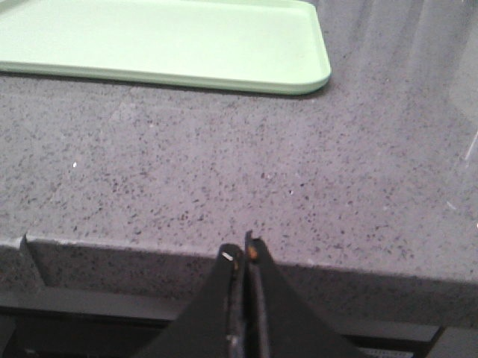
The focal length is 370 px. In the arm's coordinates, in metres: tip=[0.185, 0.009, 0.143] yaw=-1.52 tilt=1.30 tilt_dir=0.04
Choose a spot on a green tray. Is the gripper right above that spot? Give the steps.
Green tray: pixel (163, 42)
Where the gripper would land: (245, 339)
Error right in the image ≈ -0.077 m
Error up in the image ≈ 0.305 m
Image right, in the arm's axes = (cos(yaw), sin(yaw)) = (cos(-1.52), sin(-1.52)) = (0.051, -0.999)
Image up, in the arm's axes = (-sin(yaw), cos(yaw)) = (0.999, 0.051)
Move = error right * image right + error up * image up = -0.077 * (0.051, -0.999) + 0.305 * (0.999, 0.051) = (0.301, 0.092) m
Goal = tip + move = (0.185, 0.009) + (0.301, 0.092) = (0.486, 0.101) m
Distance to move = sqrt(0.301^2 + 0.092^2) = 0.315 m
Lined up (within 0.02 m)? 0.315 >= 0.02, so no
